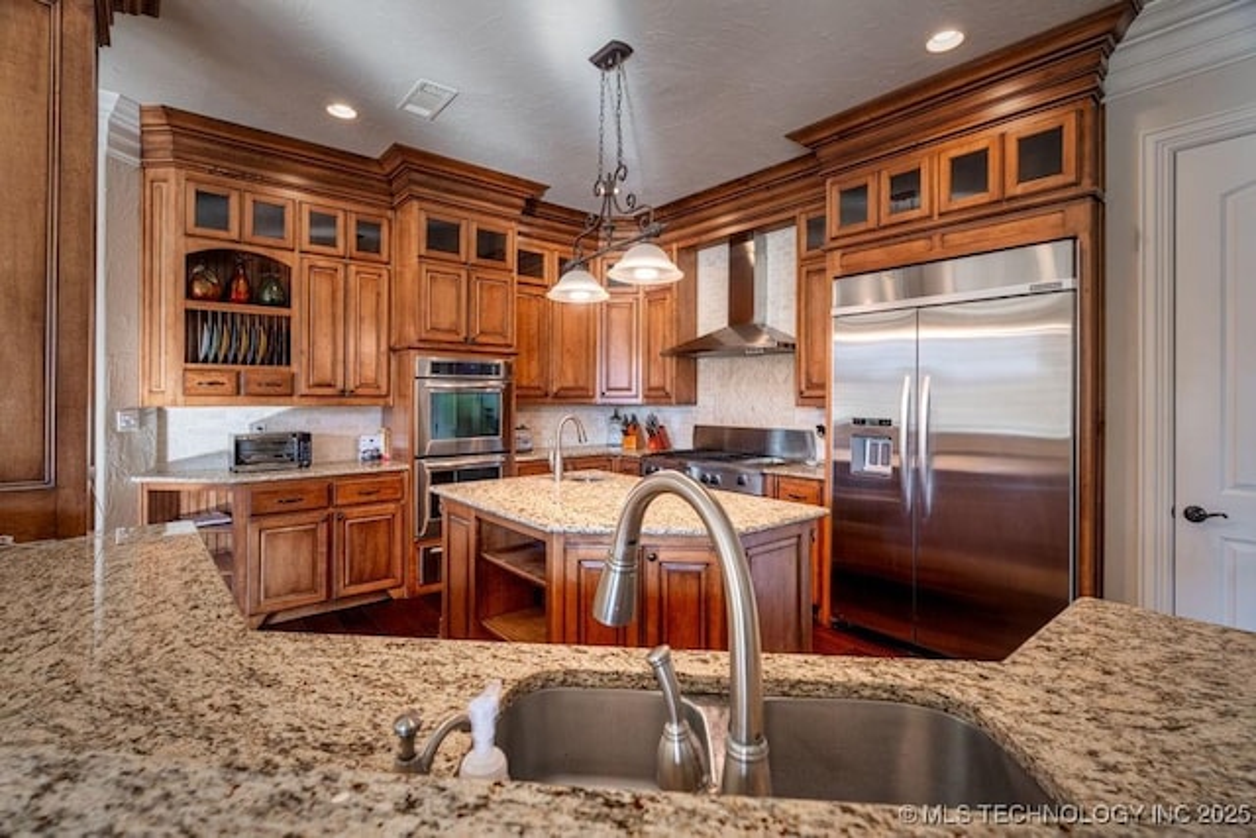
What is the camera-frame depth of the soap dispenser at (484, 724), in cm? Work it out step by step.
Edges: (492, 680), (497, 781)
True size across the view ≈ 10.2 cm
Size in pixels = √((497 - 492)² + (781 - 680)²) = 101 px
Focal length ≈ 590 px
Depth = focal length · true size / size in pixels = 590 · 10.2 / 101 = 59.6 cm
